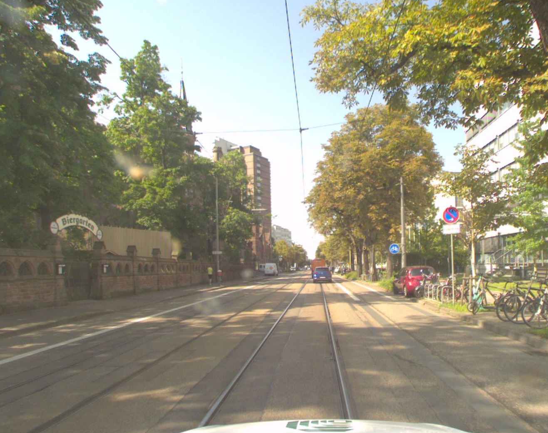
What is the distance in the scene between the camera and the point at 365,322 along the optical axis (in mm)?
10234

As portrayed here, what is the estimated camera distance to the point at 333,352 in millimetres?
6824

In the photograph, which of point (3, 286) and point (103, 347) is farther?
point (3, 286)

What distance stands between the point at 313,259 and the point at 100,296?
36.0 meters

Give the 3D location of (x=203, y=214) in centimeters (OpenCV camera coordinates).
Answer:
(-812, -5, 4912)

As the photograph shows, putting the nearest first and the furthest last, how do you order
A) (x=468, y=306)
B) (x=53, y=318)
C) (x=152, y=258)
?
(x=468, y=306)
(x=53, y=318)
(x=152, y=258)

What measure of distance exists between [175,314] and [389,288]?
14.3 meters

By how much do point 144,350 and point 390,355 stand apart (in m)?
4.60

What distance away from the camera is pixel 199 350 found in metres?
7.41

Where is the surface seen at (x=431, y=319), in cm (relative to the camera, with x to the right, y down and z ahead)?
(443, 283, 1065)

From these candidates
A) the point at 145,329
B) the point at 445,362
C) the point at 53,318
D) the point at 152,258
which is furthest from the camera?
the point at 152,258

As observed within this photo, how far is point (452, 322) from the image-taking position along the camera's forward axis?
10000 millimetres

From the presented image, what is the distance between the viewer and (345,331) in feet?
29.6

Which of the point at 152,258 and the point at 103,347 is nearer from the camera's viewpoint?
the point at 103,347

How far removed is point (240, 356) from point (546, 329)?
6091 mm

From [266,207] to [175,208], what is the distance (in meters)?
10.4

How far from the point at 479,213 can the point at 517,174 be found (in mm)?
11981

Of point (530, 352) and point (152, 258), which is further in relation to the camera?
point (152, 258)

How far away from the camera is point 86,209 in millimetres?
23868

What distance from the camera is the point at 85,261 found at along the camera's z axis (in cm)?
2223

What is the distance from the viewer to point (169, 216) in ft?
118

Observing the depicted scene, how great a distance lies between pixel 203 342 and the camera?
8.12 meters

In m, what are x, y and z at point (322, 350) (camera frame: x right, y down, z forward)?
(0.88, 2.36, 6.92)
